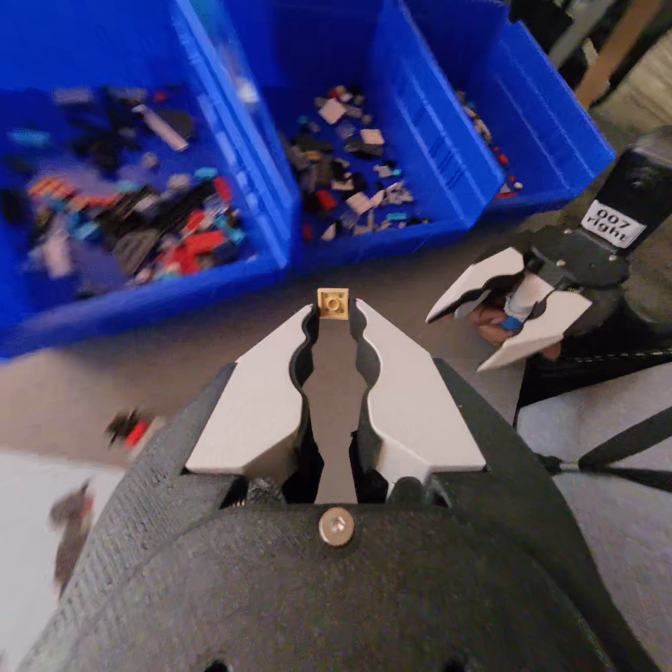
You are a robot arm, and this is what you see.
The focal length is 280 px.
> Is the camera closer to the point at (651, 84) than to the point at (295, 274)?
No
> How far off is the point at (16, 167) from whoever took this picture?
9.6 in
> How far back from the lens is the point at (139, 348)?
9.1 in
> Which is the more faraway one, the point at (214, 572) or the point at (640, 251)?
The point at (640, 251)
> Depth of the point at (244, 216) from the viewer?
10.7 in
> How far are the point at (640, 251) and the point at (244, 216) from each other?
105.9 in
